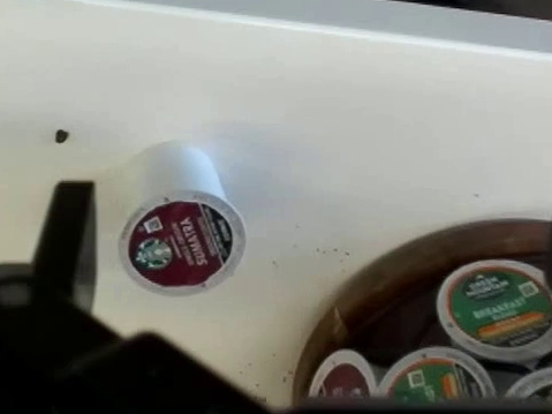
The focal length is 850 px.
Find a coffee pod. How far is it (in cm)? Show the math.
Position in the image: (183, 240)
Opposite edges: (137, 156), (206, 289)
Size in the image = √((206 − 137)² + (289 − 156)²) = 150 px
True size ≈ 6.0 cm
Distance from the camera = focal length × true size / size in the image = 850 × 6.0 / 150 = 34.0 cm
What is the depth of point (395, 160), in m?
0.362
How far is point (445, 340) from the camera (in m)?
0.337
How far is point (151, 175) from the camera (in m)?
0.328
